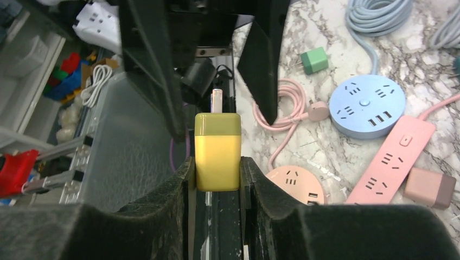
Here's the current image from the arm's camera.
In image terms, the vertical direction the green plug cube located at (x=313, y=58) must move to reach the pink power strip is down.
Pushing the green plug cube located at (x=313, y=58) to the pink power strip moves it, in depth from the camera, closer
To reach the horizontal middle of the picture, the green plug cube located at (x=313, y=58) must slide left.
